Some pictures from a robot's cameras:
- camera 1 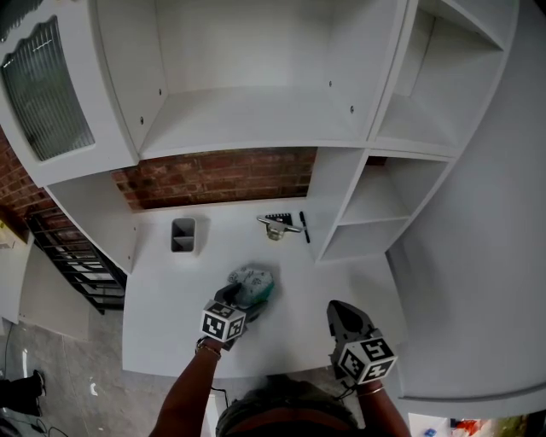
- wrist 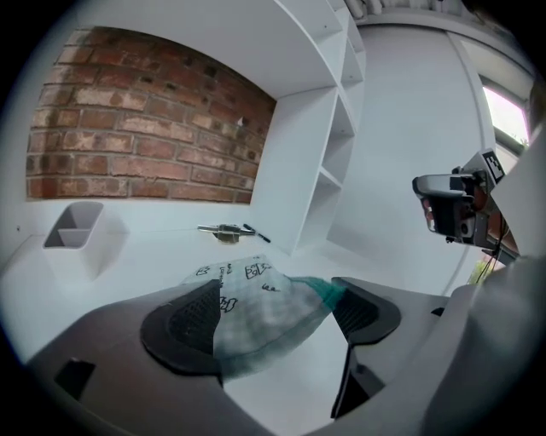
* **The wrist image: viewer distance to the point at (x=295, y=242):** 352 mm
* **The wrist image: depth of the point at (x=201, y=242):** 293 mm
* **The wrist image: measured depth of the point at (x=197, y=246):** 271 mm
